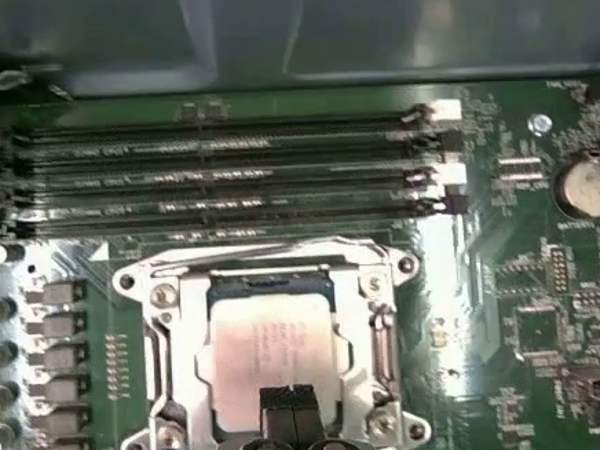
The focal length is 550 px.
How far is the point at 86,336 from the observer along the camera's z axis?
179mm

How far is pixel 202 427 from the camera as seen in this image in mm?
177

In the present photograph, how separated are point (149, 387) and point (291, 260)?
6.2 centimetres

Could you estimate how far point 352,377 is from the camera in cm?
18.2

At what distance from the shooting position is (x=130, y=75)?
0.563 feet

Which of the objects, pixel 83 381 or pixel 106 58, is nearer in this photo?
pixel 106 58

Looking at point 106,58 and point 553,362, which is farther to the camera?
point 553,362

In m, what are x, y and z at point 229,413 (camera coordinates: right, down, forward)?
(-0.023, 0.060, 0.177)

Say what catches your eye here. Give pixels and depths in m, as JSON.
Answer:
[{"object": "cpu cover", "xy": [258, 267], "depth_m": 0.183}, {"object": "green board", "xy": [534, 314], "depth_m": 0.197}]

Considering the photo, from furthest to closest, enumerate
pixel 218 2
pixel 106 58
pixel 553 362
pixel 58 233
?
1. pixel 553 362
2. pixel 58 233
3. pixel 106 58
4. pixel 218 2

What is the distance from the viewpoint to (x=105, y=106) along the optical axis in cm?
18.0

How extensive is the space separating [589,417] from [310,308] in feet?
0.347

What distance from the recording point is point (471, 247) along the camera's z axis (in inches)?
7.66

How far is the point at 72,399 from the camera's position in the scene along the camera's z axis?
0.564 feet

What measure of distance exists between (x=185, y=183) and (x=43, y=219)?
0.159 feet

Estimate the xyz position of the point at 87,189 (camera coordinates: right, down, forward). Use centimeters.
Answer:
(-7.1, -1.2, 17.8)

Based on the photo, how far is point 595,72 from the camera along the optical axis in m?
0.198

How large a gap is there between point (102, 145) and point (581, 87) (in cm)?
17.0
